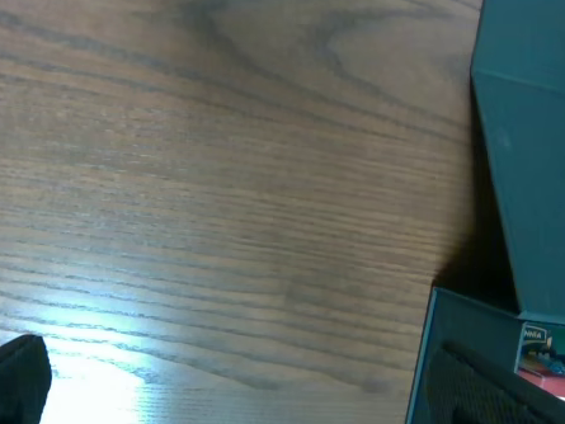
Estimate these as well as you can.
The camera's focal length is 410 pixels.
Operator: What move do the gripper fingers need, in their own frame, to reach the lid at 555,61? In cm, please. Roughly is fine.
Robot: right: 25 cm; up: 4 cm; forward: 27 cm
